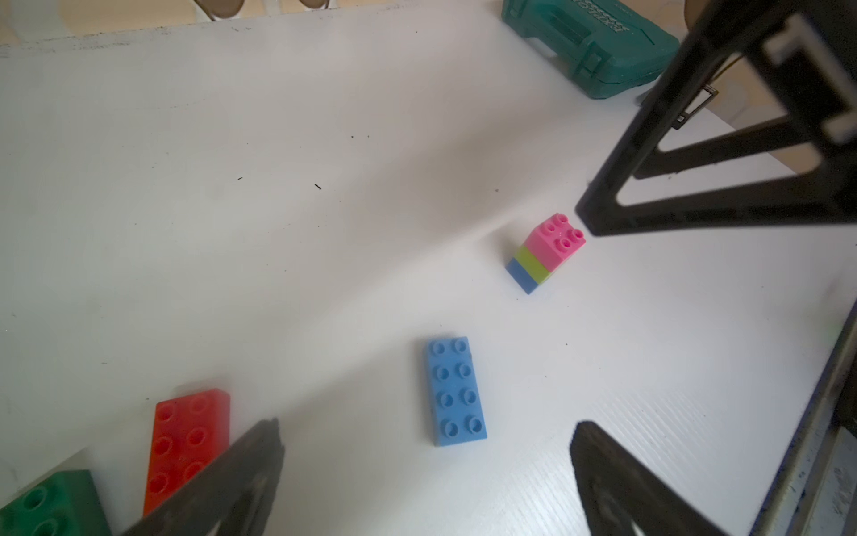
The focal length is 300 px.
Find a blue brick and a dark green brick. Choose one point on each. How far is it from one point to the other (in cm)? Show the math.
Blue brick: pixel (456, 404), depth ≈ 19.8 cm
Dark green brick: pixel (72, 494), depth ≈ 15.2 cm
Gap in the image plane ≈ 20.2 cm
Depth gap = 19.8 - 15.2 = 4.6 cm
Straight-line distance = sqrt(gap in the image plane^2 + depth gap^2) = sqrt(20.2^2 + 4.6^2) = 20.7 cm
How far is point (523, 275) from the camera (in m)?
0.264
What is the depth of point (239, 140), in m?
0.299
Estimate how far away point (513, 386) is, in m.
0.229
